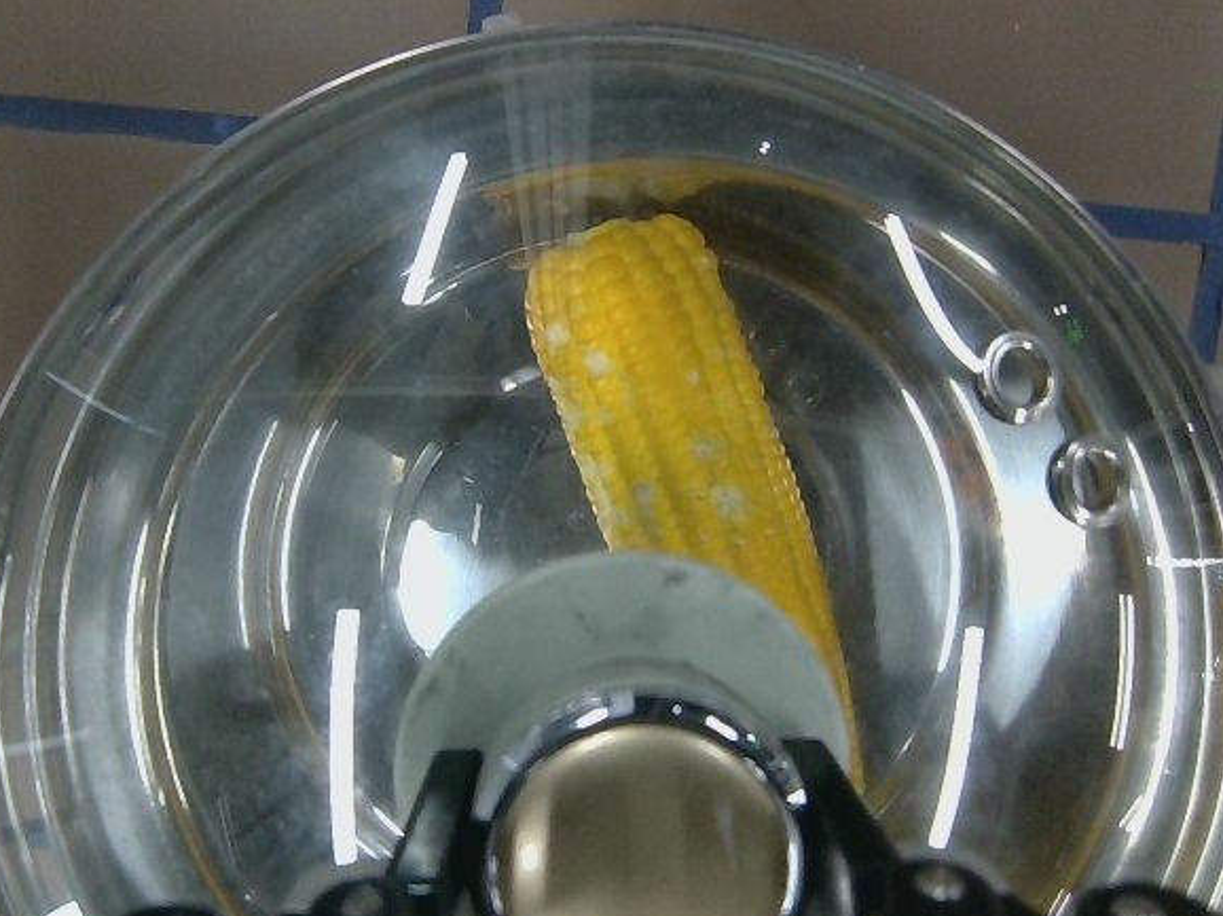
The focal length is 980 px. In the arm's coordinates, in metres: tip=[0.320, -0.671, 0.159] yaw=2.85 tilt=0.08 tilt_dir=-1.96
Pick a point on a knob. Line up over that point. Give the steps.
Knob: at (646, 864)
Going straight down, the gripper lands at: (624, 794)
Gap right in the picture ≈ 0.000 m
Gap up in the picture ≈ 0.007 m (measured parallel to the ground, though from here the point appears below the landing spot)
Picture right, in the arm's axes = (cos(yaw), sin(yaw)) = (cos(2.85), sin(2.85)) = (-0.958, 0.287)
Picture up, in the arm's axes = (-sin(yaw), cos(yaw)) = (-0.287, -0.958)
Move = gap right × picture right + gap up × picture up = 0.000 × (-0.958, 0.287) + 0.007 × (-0.287, -0.958) = (-0.002, -0.007) m
Target = tip + move = (0.320, -0.671) + (-0.002, -0.007) = (0.318, -0.678) m
Length of the move = √((-0.002)² + (-0.007)²) = 0.007 m
Lined up to begin with (within 0.02 m)? 0.007 < 0.02, so yes
